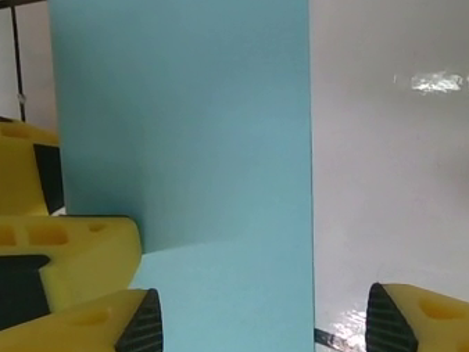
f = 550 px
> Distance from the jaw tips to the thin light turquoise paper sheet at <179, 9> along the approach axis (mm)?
85 millimetres
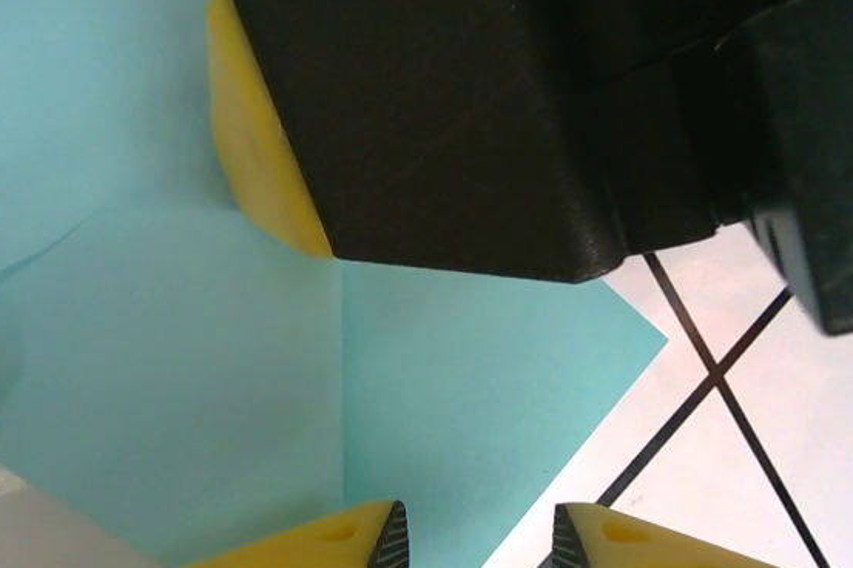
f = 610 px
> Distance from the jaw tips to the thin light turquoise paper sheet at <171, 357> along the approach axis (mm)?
21 millimetres
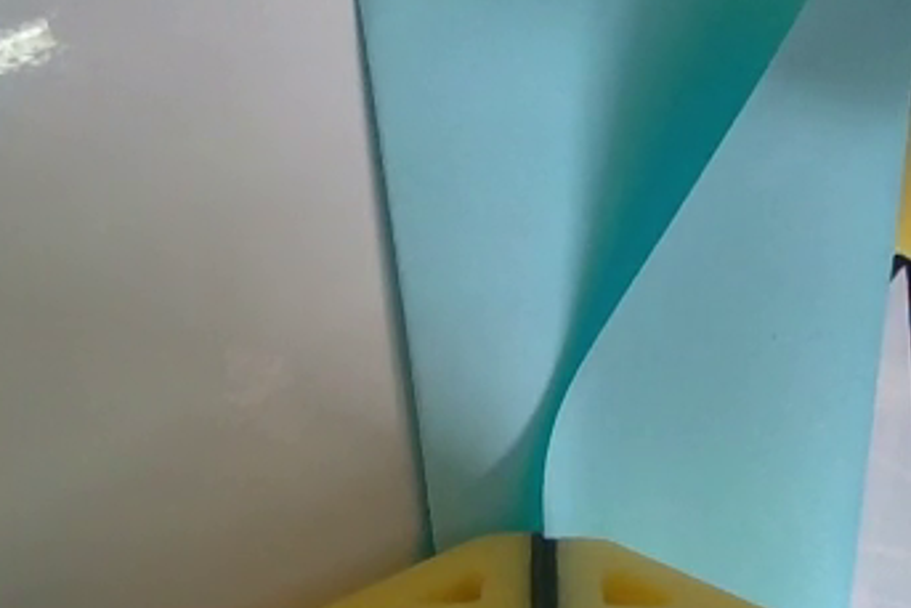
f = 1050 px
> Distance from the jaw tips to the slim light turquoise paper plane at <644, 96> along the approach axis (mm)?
25 millimetres
